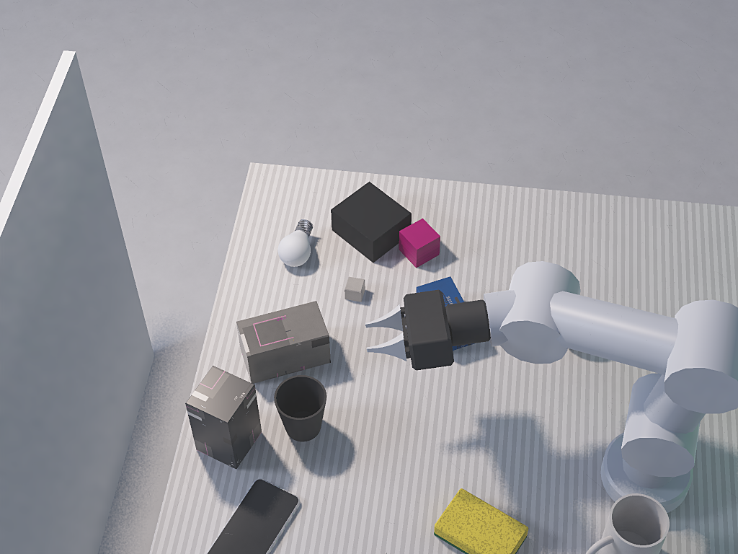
(1) Estimate depth: the point at column 222, row 549. A rough figure will do.
Solution: Roughly 1.7m.
(2) how far away is the box at pixel column 224, row 417 from the camera in this shot
A rough figure will do.
Solution: Roughly 1.7m.
(3) closest to cam between the point at column 130, row 163 and the cup at pixel column 301, row 405?
Solution: The cup at pixel column 301, row 405.
(4) Depth estimate for the block at pixel column 354, row 289, please. A rough figure will do.
Solution: Roughly 1.9m.
(5) How much extra distance from the camera does the point at column 12, row 47 have compared with the point at column 319, row 314? A rough figure will do.
Solution: Roughly 1.5m.
